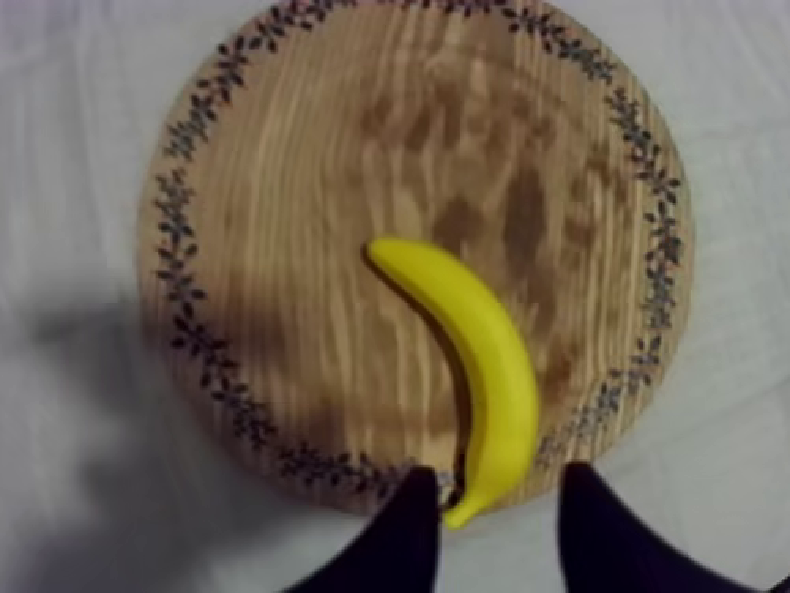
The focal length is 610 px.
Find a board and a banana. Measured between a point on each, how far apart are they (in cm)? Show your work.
Board: pixel (320, 190), depth ~ 34.0 cm
Banana: pixel (469, 363), depth ~ 33.7 cm
Difference in the image plane ~ 13.1 cm
Depth difference = 34.0 - 33.7 = 0.3 cm
Total distance = sqrt(difference in the image plane**2 + depth difference**2) = sqrt(13.1**2 + 0.3**2) = 13.1 cm
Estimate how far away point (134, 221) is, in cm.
31.0
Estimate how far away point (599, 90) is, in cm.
38.0
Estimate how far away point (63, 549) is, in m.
0.282
